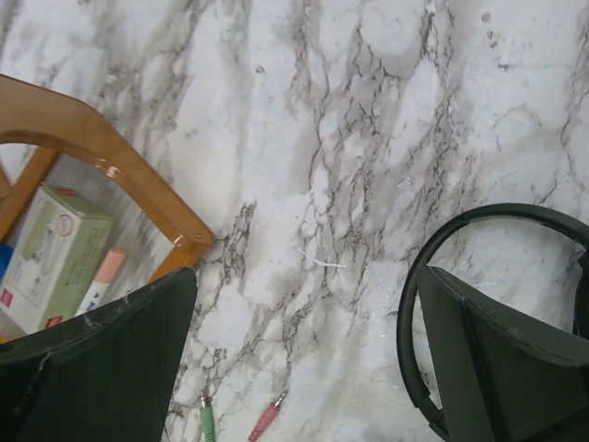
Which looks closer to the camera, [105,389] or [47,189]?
[105,389]

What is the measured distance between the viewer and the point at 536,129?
241mm

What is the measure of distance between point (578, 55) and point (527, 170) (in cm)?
7.7

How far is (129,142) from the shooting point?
0.368 meters

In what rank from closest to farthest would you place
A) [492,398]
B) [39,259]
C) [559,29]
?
[492,398] < [559,29] < [39,259]

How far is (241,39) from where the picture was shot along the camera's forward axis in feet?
1.064

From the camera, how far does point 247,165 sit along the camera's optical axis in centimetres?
32.2

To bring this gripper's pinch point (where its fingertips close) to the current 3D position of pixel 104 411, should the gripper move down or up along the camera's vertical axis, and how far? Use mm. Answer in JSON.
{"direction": "down", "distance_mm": 20}

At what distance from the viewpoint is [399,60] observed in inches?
10.84

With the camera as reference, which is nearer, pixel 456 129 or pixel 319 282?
pixel 456 129

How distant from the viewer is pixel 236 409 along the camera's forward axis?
0.325 meters

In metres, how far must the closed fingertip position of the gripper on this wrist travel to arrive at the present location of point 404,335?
0.139

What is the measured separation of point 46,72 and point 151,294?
1.293ft

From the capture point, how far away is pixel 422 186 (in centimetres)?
26.9

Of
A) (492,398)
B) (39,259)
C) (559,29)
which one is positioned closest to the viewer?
(492,398)

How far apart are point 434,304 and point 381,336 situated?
0.165m

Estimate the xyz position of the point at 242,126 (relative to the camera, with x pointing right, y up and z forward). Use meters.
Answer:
(-0.041, 0.075, 0.324)

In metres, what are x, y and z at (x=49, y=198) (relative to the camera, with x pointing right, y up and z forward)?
(-0.191, 0.018, 0.328)

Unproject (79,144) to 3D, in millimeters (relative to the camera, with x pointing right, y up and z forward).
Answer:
(-156, 56, 304)

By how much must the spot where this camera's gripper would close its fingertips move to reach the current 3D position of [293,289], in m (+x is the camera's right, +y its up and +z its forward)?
(-0.007, -0.032, 0.157)

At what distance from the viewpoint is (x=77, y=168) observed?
1.244 ft

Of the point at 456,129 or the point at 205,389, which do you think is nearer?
the point at 456,129

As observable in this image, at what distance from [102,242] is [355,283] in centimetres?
21.2

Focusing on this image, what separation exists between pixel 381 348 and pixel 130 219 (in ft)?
0.787

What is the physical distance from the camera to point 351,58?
28.9 cm

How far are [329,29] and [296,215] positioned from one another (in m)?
0.140

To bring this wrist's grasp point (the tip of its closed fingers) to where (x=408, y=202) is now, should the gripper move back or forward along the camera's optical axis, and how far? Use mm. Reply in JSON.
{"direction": "forward", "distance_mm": 124}
